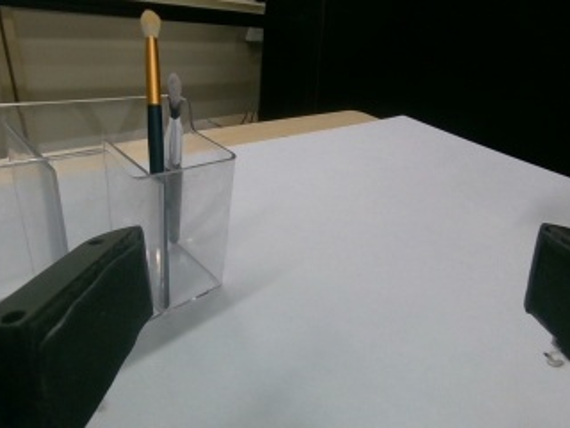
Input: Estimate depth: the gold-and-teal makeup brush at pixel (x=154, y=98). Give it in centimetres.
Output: Depth: 20.9 cm.
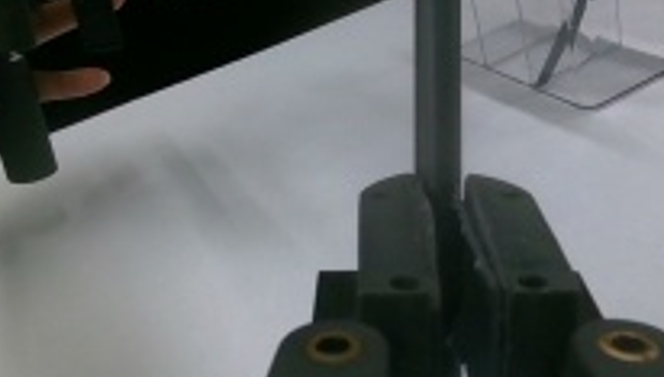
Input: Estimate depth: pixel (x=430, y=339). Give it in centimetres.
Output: Depth: 7.5 cm.
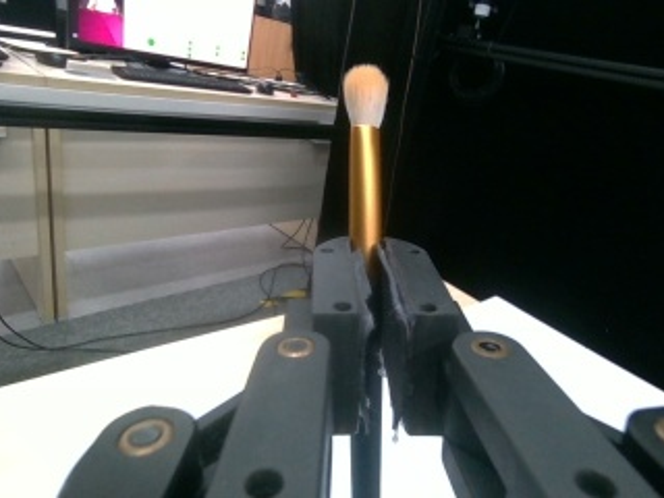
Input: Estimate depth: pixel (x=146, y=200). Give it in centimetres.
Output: Depth: 143.5 cm.
